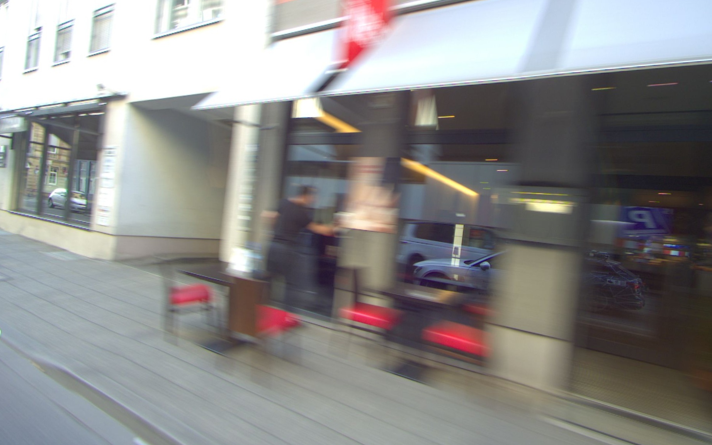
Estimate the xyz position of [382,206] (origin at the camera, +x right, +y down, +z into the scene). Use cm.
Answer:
(30, -17, 439)

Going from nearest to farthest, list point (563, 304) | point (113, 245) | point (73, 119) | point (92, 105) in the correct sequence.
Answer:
1. point (563, 304)
2. point (113, 245)
3. point (92, 105)
4. point (73, 119)

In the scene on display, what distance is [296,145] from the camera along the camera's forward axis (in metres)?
5.13

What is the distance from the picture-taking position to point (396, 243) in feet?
14.4

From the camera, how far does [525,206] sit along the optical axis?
359 cm

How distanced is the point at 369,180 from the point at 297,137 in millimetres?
1429

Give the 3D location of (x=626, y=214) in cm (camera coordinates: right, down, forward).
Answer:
(560, -16, 788)

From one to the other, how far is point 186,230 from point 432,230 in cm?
710

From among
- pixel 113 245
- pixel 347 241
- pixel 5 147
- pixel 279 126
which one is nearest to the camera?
pixel 347 241

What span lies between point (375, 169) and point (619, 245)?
252 inches

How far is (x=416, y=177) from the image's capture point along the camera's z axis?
10.6 metres

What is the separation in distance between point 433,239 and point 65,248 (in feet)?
31.7

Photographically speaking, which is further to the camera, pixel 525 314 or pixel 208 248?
pixel 208 248

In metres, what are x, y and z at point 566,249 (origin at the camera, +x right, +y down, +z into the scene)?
(1.83, 0.22, 3.30)

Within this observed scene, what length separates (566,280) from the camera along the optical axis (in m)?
3.35

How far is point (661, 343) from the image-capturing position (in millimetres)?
5956

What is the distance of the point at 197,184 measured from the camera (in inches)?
349

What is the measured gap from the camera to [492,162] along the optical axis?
8767 millimetres

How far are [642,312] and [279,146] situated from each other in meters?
6.48

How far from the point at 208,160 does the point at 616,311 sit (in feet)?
28.7

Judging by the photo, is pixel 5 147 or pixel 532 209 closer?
pixel 532 209

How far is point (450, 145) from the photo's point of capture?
13.6 feet
